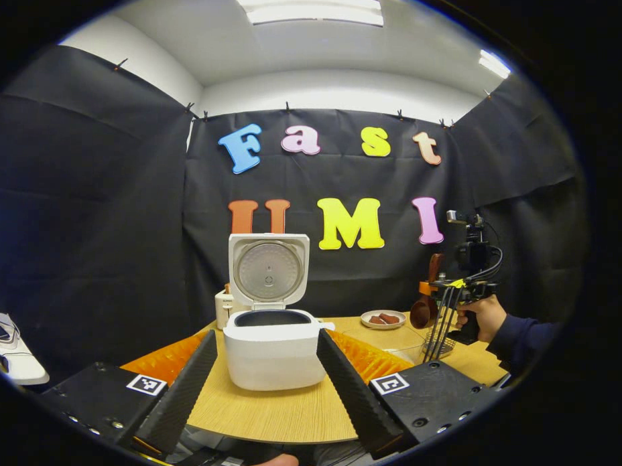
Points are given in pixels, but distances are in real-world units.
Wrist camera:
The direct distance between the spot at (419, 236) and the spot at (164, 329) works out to 136.0 centimeters.
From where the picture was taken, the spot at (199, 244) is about 93.6 centimeters away.
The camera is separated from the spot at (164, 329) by 72.4 centimeters.
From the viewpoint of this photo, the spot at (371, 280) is 99.2 centimeters away.
